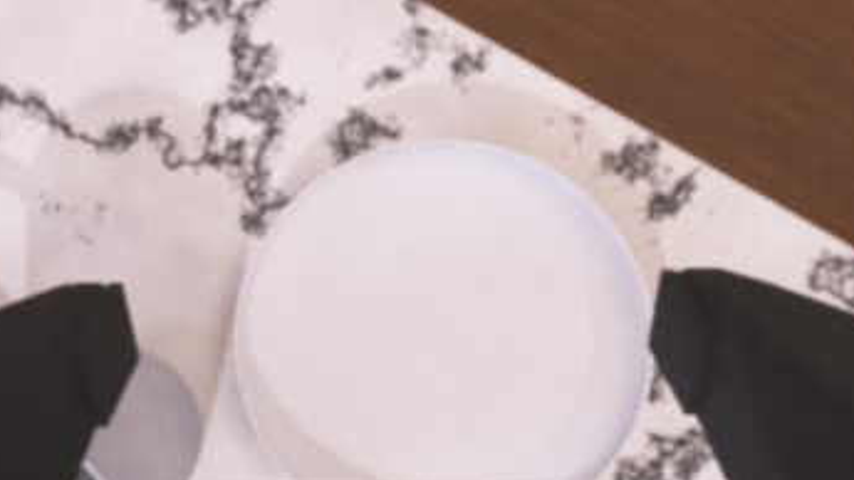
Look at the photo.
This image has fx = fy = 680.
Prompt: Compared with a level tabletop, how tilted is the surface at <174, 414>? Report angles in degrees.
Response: 87°

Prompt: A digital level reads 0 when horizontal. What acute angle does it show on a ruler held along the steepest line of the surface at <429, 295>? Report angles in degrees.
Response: 0°

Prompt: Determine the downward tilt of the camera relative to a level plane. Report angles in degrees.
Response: 80°

